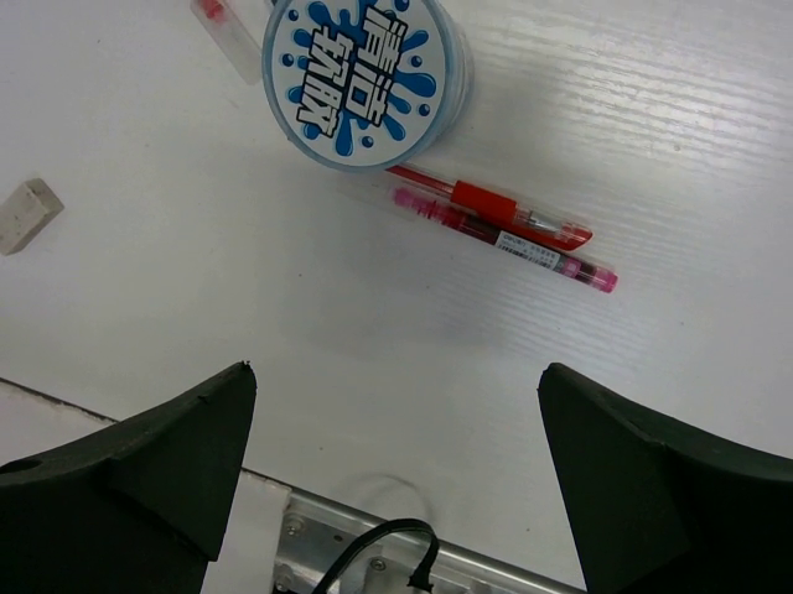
Camera's-eye view: which sideways move, right or left, would risk hitting the red pen at [565, 235]?
[1] right
[2] left

1

Suppose the beige eraser at [31, 207] and the red pen at [565, 235] swapped spots. In the image, which side of the red pen at [565, 235] would the beige eraser at [31, 207] then be on: left or right?
[1] left
[2] right

2

Is the statement 'the beige eraser at [31, 207] is to the right of the gripper, as the camera sees it' true or false?
[1] true
[2] false

2

